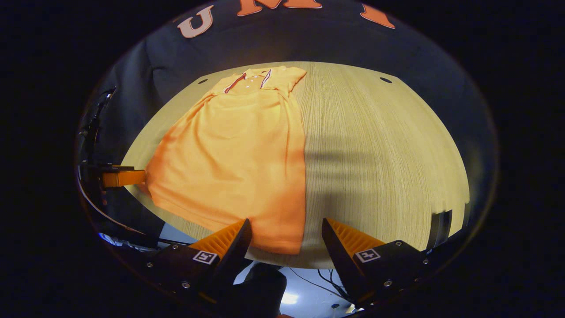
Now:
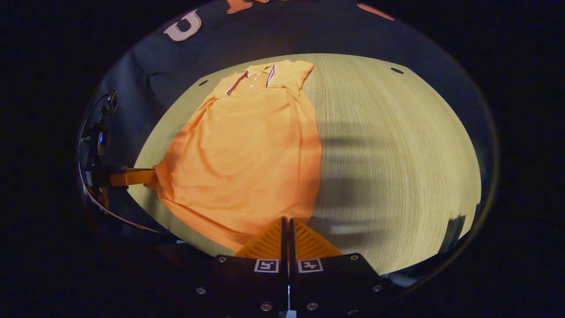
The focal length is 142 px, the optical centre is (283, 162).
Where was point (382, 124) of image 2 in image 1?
[360, 123]
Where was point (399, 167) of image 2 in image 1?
[374, 157]
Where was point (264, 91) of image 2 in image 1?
[258, 91]
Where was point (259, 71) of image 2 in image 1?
[256, 74]
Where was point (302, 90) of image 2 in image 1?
[292, 92]
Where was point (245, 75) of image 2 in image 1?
[243, 77]
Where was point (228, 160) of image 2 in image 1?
[219, 146]
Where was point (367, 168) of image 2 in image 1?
[342, 156]
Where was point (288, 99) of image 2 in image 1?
[278, 99]
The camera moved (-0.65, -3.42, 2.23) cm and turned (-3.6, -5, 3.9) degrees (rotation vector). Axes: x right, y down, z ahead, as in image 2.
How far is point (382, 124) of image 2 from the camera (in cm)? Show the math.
Same point in image 1: (360, 123)
Lens distortion: too large to triangulate
Depth ≈ 17.4 cm
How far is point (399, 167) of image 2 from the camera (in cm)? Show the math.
Same point in image 1: (374, 157)
Lens distortion: too large to triangulate
Depth ≈ 13.7 cm
